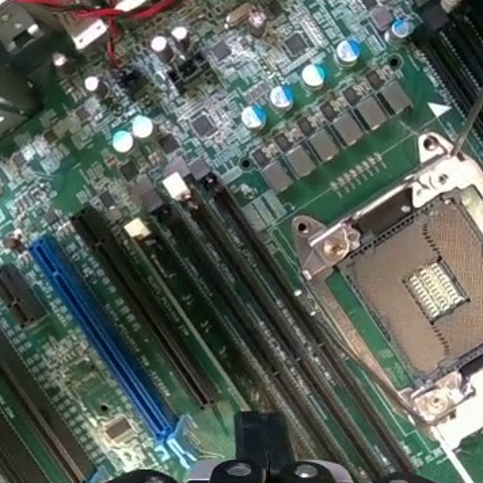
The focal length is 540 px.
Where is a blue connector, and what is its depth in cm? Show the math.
Location: (45, 250)
Endpoints: (38, 239), (169, 435)
Size in the image = √((169 - 38)² + (435 - 239)²) = 236 px
Real size ≈ 9.1 cm
Distance = focal length × real size / size in the image = 540 × 9.1 / 236 = 20.8 cm
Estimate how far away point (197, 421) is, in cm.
21.5
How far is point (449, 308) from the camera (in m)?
0.20
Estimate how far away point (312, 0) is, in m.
0.20
